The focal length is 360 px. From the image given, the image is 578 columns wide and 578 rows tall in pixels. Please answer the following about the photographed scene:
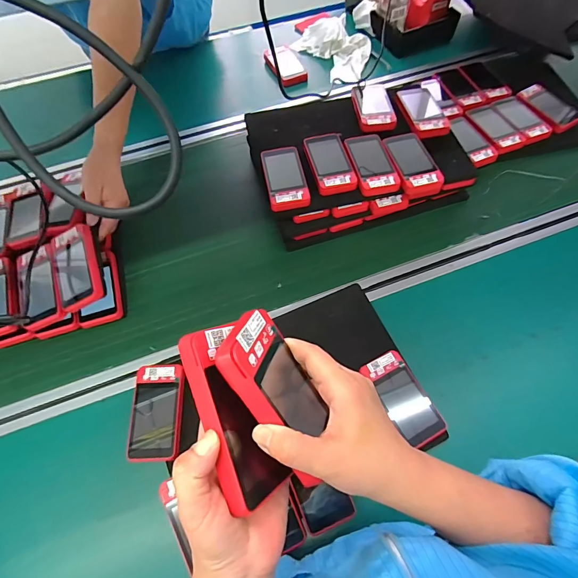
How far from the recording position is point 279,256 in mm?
671

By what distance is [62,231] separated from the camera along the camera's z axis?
0.541 meters

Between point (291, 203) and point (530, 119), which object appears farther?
point (530, 119)

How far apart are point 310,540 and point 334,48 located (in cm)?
92.7

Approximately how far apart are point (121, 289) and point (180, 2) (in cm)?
61.4

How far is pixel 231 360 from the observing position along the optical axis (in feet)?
0.730

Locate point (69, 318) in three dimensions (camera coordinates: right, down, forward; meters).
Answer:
(-0.325, 0.044, 0.540)

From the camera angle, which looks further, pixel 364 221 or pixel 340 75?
pixel 340 75

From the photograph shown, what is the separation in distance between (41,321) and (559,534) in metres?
0.613

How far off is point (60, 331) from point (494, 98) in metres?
0.884

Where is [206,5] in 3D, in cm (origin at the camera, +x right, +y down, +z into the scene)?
(-18.2, -62.3, 80.2)

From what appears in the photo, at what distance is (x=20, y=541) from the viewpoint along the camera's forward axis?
3.095 ft

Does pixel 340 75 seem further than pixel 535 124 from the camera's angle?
Yes

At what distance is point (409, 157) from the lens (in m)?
0.592

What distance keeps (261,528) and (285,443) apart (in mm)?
67

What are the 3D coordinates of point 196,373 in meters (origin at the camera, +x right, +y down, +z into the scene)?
(-0.059, 0.054, 0.234)

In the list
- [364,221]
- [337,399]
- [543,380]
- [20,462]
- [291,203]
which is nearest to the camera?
[337,399]

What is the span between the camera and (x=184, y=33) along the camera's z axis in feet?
2.631

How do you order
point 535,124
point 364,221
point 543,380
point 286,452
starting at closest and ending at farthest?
point 286,452 < point 364,221 < point 535,124 < point 543,380

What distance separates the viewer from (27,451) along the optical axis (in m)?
0.929

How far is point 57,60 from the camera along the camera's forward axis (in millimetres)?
852

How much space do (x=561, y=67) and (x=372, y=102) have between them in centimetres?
49.5

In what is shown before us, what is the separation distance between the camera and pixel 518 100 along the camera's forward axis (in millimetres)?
719
